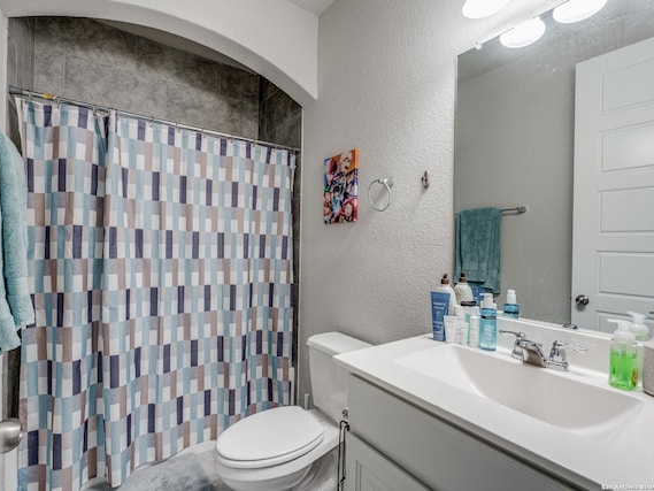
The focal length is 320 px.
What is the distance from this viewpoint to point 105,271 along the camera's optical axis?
58.6 inches

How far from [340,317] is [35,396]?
1.42m

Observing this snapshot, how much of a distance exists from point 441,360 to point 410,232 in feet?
1.78

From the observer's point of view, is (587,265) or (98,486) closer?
(587,265)

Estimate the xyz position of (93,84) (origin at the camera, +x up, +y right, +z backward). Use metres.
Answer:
(0.97, -1.41, -1.94)

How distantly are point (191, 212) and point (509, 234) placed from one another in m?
1.53

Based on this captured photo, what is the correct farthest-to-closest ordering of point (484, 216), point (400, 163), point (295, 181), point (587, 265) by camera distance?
point (295, 181) > point (400, 163) > point (484, 216) > point (587, 265)

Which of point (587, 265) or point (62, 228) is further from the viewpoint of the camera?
point (62, 228)

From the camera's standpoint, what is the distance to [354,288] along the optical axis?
1.64m

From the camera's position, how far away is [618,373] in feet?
2.42

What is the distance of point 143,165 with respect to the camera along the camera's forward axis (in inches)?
63.7

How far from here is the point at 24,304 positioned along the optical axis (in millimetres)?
884

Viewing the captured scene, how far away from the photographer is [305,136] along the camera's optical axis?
2044 millimetres

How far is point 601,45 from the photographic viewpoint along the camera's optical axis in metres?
0.87

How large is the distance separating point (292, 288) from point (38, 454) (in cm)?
141

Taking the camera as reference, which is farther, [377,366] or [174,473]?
[174,473]

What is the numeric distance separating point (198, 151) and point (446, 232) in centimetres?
138

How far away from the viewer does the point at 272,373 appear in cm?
205

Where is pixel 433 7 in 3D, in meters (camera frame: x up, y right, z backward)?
(0.95, 0.43, -1.27)

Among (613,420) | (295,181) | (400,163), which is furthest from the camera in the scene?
(295,181)

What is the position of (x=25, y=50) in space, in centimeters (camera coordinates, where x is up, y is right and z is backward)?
(98, -151, -163)

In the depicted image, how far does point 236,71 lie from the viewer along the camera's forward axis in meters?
2.44

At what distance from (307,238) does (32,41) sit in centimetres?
183
